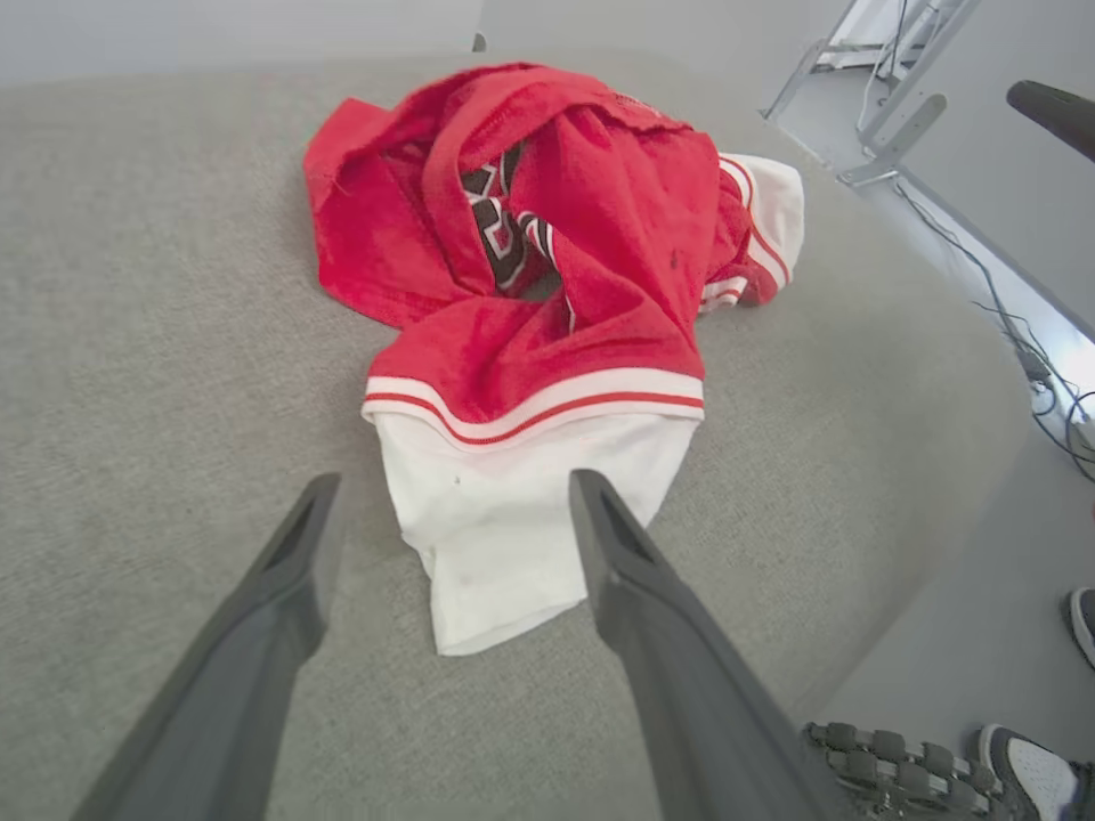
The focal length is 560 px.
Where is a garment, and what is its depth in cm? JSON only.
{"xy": [522, 178], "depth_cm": 24.7}
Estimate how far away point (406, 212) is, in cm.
25.9
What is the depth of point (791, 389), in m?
0.32
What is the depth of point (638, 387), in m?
0.21
